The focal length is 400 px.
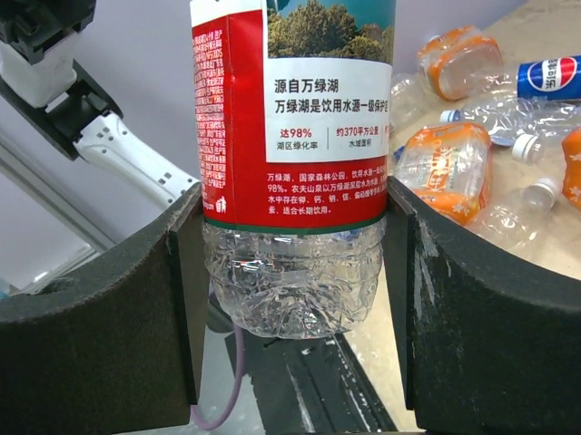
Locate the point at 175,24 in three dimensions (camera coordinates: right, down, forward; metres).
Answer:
(-0.172, -0.289, 0.591)

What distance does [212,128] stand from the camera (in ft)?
0.392

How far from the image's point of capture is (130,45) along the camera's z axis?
0.579 m

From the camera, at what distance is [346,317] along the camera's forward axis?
12.4 cm

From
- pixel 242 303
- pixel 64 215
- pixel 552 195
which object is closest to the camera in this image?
pixel 242 303

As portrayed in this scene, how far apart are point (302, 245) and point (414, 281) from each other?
0.033 meters

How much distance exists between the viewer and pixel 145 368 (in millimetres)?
90

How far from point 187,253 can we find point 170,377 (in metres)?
0.034

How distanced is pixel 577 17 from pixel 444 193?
489mm

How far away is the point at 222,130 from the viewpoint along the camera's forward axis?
0.116 metres

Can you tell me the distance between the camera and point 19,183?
0.590 m

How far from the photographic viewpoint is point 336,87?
0.360 feet

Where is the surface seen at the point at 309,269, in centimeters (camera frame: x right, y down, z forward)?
(0.5, 1.5, 11.7)

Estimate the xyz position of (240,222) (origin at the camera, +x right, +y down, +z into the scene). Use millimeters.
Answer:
(-15, 1, 118)

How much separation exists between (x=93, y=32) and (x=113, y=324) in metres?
0.615

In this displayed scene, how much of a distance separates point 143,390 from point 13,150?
634 millimetres

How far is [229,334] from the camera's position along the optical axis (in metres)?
0.492

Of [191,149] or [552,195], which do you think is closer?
[552,195]

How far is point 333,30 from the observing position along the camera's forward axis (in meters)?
0.106

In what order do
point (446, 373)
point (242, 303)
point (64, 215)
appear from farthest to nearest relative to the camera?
1. point (64, 215)
2. point (242, 303)
3. point (446, 373)

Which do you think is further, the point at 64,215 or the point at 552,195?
the point at 64,215

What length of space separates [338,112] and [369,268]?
0.162 feet

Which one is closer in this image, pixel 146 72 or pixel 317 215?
pixel 317 215
